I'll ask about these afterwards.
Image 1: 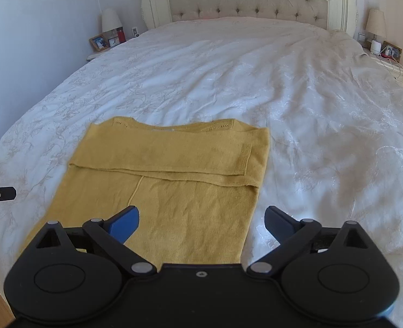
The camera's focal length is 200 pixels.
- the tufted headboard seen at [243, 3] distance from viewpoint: 48.4 inches.
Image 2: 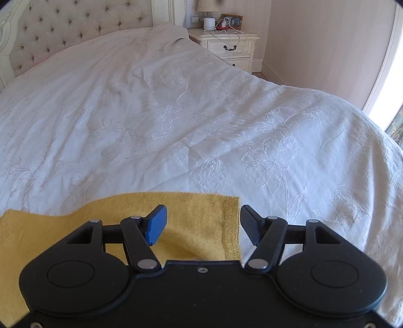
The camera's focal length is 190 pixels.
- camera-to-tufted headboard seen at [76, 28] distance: 35.6 inches.
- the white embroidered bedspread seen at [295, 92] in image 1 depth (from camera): 20.6 inches.
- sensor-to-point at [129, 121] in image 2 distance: 16.6 inches.
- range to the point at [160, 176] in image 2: 9.2 inches.
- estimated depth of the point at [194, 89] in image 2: 19.0 inches.
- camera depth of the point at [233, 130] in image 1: 16.6 inches.
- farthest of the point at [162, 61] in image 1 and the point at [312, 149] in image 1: The point at [162, 61] in image 1.
